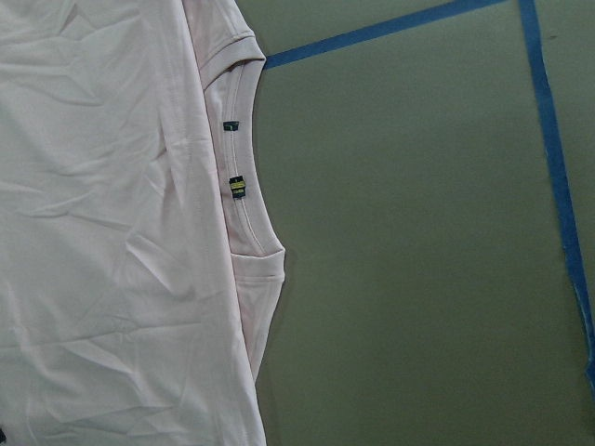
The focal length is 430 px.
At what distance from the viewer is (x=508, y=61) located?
291 mm

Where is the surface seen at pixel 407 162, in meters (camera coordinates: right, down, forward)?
(0.078, -0.043, 0.309)

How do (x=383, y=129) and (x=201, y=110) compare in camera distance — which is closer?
(x=383, y=129)

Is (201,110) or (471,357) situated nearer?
(471,357)

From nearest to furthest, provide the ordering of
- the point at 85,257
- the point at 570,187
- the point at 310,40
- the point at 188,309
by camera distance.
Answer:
the point at 570,187
the point at 310,40
the point at 188,309
the point at 85,257

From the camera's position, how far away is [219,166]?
0.352m

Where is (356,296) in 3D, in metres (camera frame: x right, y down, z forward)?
(0.043, 0.056, 0.318)

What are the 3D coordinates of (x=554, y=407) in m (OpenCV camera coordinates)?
(0.166, 0.121, 0.278)

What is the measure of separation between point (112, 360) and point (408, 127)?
0.317 m

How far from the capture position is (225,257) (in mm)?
347

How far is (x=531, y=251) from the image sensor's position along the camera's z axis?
284 millimetres

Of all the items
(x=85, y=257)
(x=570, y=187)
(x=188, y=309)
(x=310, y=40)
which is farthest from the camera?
(x=85, y=257)

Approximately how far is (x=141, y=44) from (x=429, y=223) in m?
0.285

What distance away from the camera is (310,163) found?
13.00 inches

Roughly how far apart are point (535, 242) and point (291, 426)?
221 mm

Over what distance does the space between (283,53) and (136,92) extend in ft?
0.446

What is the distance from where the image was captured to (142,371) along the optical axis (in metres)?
0.370

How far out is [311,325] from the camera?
12.87 inches

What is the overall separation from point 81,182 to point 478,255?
0.341 metres

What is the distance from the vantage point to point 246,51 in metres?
0.341

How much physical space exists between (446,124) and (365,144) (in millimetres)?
58

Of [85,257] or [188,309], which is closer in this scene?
[188,309]

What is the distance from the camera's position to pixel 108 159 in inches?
15.11
